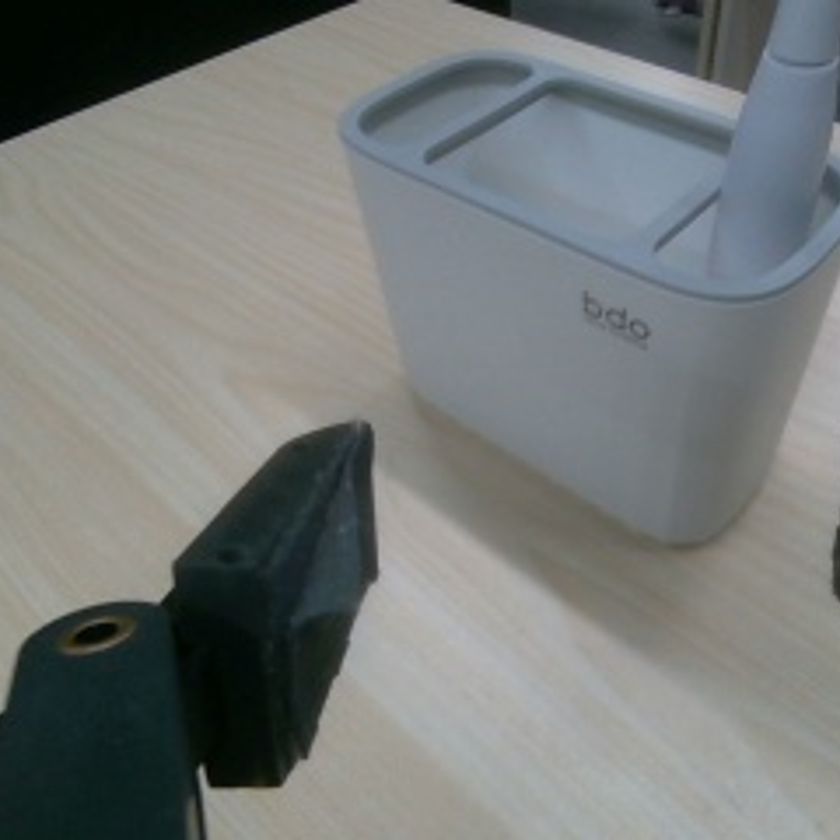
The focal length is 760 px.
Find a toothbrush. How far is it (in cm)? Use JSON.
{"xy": [782, 131], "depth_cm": 17.1}
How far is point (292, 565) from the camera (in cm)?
7.0
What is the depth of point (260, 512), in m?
0.075
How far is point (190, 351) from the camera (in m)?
0.327
